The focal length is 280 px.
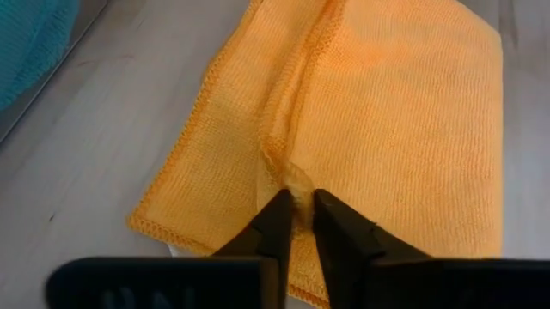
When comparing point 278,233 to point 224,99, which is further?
point 224,99

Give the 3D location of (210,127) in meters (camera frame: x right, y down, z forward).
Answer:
(-0.031, -0.014, 0.129)

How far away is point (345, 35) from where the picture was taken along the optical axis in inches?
6.05

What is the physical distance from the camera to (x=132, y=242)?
0.374ft

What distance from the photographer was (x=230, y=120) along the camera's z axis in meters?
0.13

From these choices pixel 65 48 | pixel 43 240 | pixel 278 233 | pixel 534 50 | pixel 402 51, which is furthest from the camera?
pixel 534 50

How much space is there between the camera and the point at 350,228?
0.236 feet

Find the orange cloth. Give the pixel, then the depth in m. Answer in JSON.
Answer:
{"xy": [404, 112], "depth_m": 0.150}

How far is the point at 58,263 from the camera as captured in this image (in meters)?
0.11

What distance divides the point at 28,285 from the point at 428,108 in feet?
0.65

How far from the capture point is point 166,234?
0.378 ft

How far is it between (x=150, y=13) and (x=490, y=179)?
20.2 cm

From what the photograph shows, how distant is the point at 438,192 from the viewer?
134mm

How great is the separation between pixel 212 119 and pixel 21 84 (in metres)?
0.08

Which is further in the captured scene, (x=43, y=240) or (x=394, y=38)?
(x=394, y=38)

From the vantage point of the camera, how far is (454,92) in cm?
16.1

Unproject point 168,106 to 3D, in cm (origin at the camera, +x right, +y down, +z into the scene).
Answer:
(-5.5, -2.5, 13.8)

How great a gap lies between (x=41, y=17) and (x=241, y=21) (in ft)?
0.29
